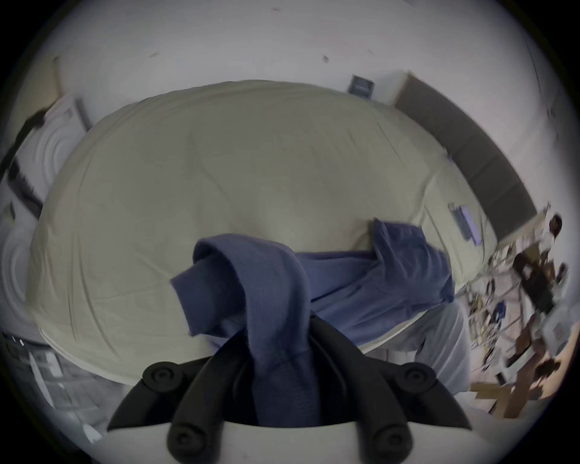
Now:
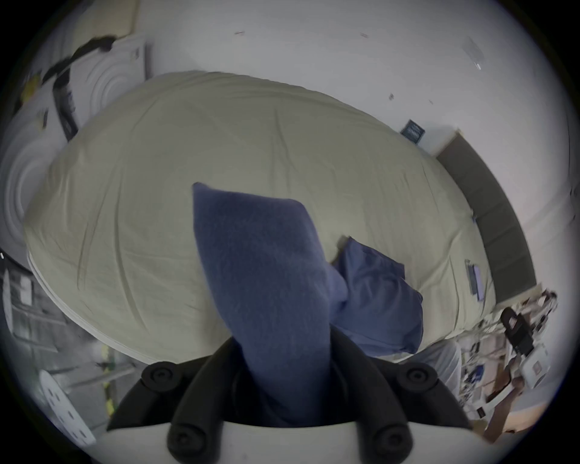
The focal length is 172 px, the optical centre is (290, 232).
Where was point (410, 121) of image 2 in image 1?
[354, 77]
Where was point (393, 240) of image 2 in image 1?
[340, 211]
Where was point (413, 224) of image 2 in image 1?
[367, 184]
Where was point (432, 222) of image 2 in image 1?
[395, 174]
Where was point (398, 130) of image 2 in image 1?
[344, 89]
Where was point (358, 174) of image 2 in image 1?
[287, 149]
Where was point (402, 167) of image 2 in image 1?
[348, 125]
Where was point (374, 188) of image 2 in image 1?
[308, 159]
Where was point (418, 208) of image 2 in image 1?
[373, 164]
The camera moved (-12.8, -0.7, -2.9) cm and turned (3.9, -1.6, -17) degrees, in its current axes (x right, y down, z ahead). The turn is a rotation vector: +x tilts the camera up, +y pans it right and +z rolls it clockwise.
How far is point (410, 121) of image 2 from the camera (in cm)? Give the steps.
In image 1: (354, 77)
Lens distortion: too large to triangulate
Estimated depth: about 82.5 cm
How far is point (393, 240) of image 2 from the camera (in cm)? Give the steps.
In image 1: (340, 211)
Lens distortion: too large to triangulate
Estimated depth: about 35.8 cm
